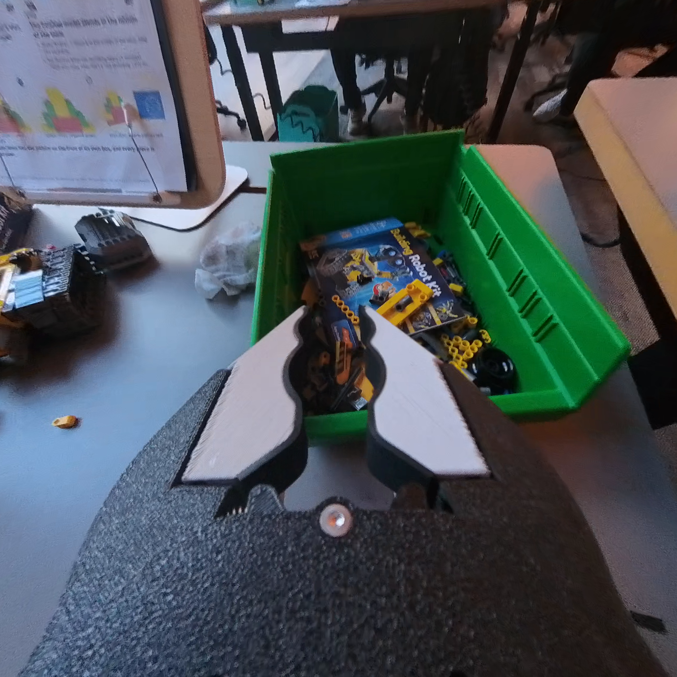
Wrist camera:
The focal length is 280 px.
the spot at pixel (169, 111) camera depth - 12.0 in.
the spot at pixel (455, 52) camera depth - 54.4 in.
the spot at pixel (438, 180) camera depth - 13.3 in.
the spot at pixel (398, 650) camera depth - 1.5 in.
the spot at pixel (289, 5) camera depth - 47.6 in.
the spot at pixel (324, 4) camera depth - 44.9 in.
